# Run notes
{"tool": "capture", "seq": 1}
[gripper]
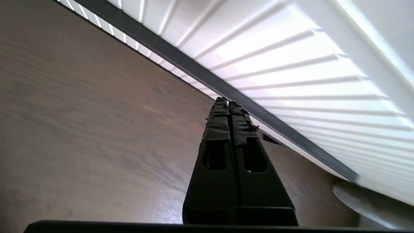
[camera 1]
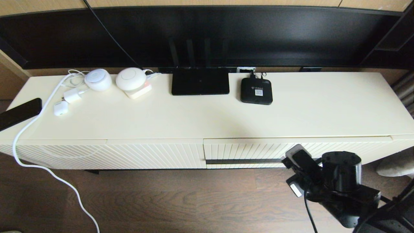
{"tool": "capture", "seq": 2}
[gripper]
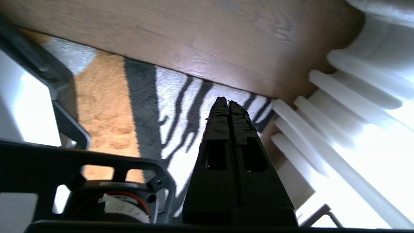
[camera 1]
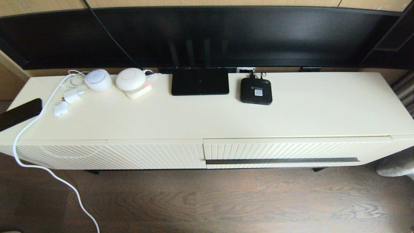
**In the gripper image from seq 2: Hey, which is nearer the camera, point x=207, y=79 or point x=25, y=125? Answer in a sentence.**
Looking at point x=207, y=79 and point x=25, y=125, what sits nearer the lens is point x=25, y=125.

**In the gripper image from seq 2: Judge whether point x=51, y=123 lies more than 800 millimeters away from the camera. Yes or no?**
No

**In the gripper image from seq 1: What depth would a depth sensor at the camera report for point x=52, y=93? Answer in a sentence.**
Looking through the camera, point x=52, y=93 is about 407 millimeters away.

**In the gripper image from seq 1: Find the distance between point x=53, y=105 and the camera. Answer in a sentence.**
Measured from the camera, point x=53, y=105 is 410 millimeters away.

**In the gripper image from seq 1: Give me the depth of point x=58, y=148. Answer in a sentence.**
Relative to the camera, point x=58, y=148 sits at a depth of 420 millimeters.

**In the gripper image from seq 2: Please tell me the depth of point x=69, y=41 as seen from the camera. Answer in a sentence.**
Point x=69, y=41 sits 494 millimeters from the camera.

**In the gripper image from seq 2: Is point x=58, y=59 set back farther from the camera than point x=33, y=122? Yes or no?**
Yes

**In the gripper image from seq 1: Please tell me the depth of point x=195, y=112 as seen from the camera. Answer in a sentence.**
The z-distance from the camera to point x=195, y=112 is 518 millimeters.

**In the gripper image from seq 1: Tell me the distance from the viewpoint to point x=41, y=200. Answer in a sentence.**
From the lens, point x=41, y=200 is about 418 millimeters away.

